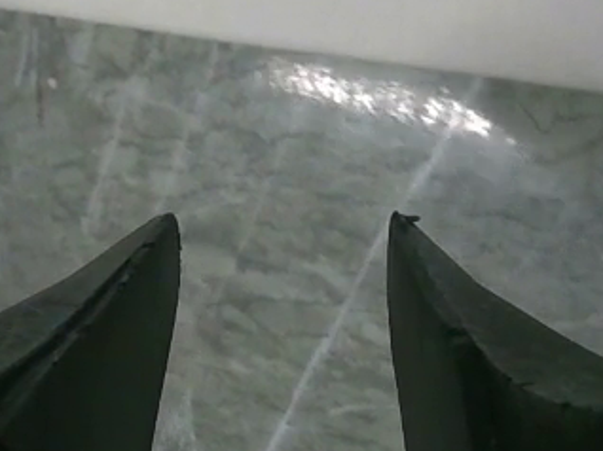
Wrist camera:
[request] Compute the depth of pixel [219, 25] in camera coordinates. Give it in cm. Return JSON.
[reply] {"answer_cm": 21.3}
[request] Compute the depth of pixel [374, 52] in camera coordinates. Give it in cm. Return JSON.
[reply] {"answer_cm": 18.8}
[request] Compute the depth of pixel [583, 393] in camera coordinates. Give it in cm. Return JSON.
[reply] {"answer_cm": 6.6}
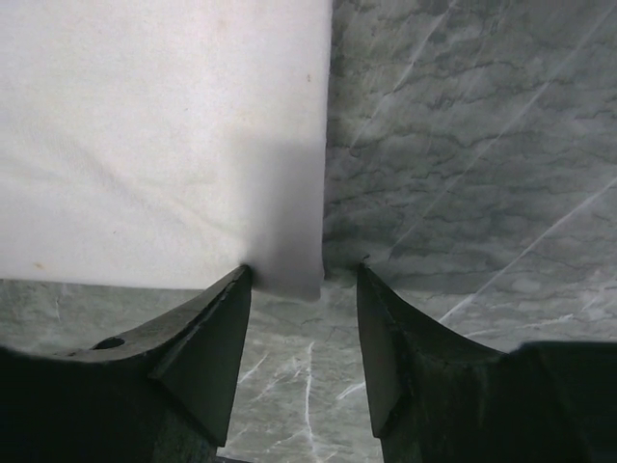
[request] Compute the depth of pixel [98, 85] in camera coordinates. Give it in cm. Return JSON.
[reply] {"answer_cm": 10.6}
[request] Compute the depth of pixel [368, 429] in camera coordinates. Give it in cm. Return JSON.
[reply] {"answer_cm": 22.2}
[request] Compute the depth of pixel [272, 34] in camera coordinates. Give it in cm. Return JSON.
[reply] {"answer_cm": 9.5}
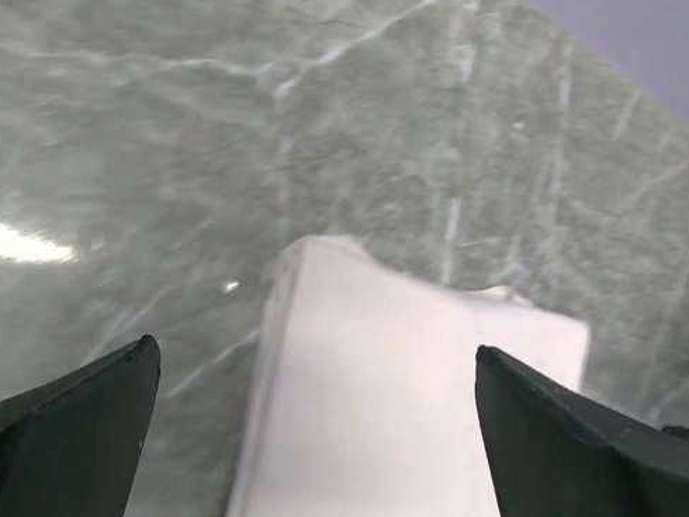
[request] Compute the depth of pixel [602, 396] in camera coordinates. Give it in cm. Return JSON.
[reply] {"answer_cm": 45.4}
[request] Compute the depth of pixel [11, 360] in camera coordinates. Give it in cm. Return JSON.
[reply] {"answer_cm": 25.2}
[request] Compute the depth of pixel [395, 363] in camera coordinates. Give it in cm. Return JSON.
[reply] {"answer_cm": 32.9}
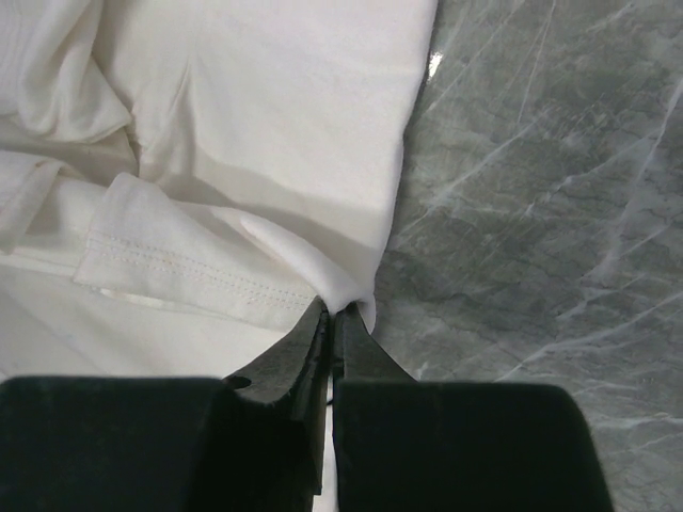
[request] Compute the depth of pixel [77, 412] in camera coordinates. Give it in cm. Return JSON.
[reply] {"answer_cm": 3.2}
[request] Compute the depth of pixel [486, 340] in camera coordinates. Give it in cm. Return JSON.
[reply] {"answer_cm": 18.1}
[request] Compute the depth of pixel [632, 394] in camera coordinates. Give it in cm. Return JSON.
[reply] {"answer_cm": 17.2}
